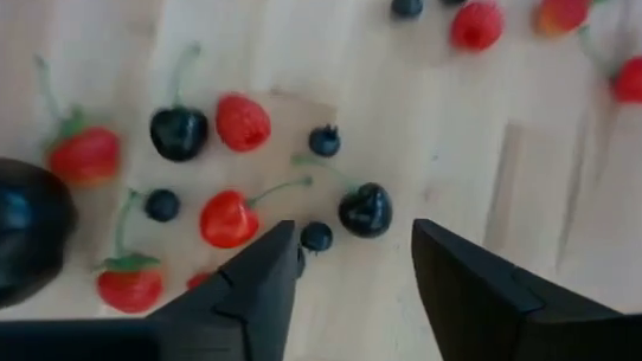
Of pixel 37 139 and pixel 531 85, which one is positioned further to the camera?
pixel 531 85

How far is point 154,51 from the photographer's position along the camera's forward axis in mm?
177

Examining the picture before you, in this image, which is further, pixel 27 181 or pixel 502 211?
pixel 502 211

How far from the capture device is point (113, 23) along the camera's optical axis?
0.17m

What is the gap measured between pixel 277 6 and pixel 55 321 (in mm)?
175

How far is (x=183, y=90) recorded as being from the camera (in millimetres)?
179

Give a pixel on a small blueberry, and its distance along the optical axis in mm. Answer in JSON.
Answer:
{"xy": [318, 237], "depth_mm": 182}

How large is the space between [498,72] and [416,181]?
0.07 meters

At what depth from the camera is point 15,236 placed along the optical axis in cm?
13.8

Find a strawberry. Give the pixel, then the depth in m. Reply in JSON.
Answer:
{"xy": [241, 123], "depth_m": 0.167}

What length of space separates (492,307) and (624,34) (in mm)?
216

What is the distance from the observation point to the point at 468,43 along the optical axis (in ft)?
0.60

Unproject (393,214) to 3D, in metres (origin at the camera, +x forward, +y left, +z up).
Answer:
(0.192, -0.036, -0.017)

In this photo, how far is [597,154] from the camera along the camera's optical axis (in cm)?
20.5

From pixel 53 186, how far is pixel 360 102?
0.14 meters

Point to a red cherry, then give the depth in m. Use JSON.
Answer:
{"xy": [228, 218], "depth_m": 0.165}

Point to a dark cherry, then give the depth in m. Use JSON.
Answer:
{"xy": [365, 208], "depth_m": 0.179}

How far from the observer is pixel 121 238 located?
176 mm

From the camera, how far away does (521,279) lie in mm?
71

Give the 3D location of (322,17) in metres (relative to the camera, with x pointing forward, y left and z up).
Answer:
(0.186, -0.001, 0.079)
